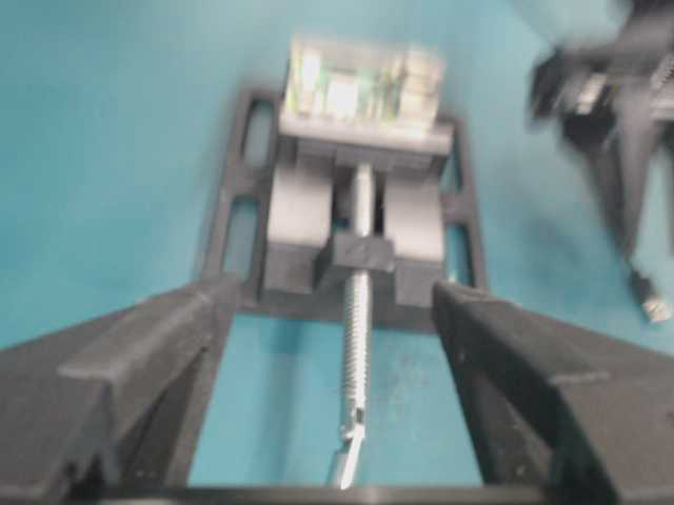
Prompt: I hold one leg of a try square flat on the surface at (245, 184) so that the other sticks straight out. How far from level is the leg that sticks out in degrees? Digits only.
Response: 86

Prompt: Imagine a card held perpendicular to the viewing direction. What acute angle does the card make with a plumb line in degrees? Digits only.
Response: 52

